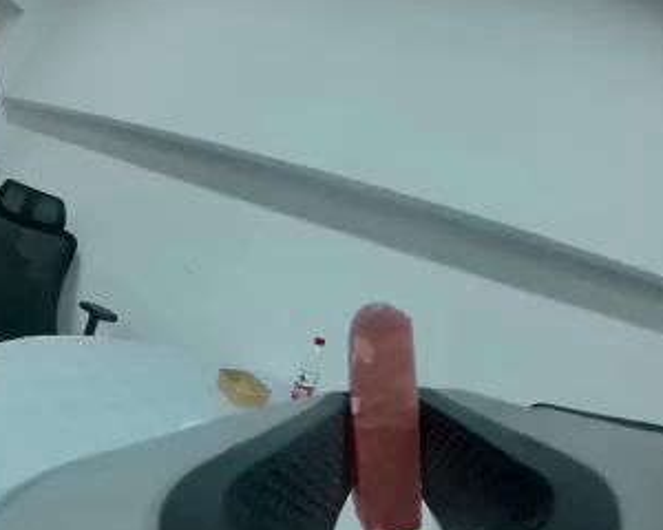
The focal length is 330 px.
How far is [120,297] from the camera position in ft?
4.528

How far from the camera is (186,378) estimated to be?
0.907 meters

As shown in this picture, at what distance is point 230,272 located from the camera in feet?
4.191

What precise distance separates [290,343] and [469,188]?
811mm

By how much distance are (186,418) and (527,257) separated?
1.128 meters

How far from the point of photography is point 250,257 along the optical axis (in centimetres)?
126.7

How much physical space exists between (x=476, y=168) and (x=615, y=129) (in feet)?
1.868

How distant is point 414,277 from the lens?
1.131 meters

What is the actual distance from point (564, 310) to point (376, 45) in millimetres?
1206

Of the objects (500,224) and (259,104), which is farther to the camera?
(259,104)

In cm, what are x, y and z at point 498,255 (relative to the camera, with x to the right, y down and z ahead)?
(58.0, -2.9, 107.5)

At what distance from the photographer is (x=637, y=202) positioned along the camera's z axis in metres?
0.841

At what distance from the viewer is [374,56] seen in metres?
1.106

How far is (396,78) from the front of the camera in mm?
1076

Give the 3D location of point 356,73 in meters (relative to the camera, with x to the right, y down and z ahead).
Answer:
(0.085, -0.705, 1.110)

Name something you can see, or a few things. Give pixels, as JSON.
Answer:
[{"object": "meat", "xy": [385, 416]}]

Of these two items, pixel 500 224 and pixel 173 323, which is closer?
pixel 500 224
